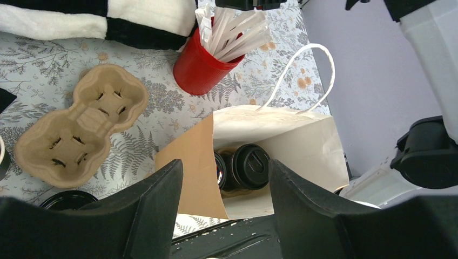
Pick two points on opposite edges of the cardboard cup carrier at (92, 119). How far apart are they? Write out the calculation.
True span ≈ 21.4 cm
Opposite edges: (35, 177), (135, 77)
Apparent span = sqrt((135 - 35)^2 + (177 - 77)^2) = 141 px
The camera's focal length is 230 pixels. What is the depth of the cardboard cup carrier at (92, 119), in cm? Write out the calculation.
Depth = focal length * true span / apparent span = 230 * 21.4 / 141 = 34.9 cm
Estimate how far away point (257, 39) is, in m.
0.443
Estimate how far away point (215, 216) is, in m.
0.246
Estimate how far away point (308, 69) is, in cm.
81.9
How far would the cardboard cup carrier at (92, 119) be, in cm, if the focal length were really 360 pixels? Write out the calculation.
Depth = focal length * true span / apparent span = 360 * 21.4 / 141 = 54.6 cm
